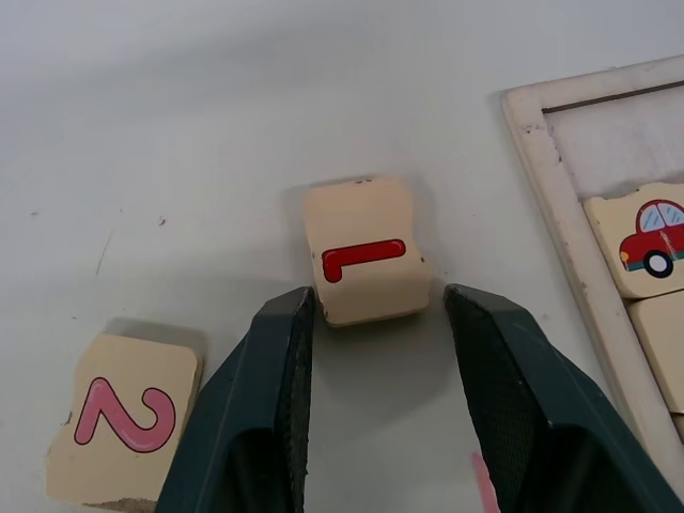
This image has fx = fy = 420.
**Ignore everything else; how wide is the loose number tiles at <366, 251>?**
roughly 1.0 in

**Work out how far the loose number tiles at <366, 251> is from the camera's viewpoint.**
About 4.0 in.

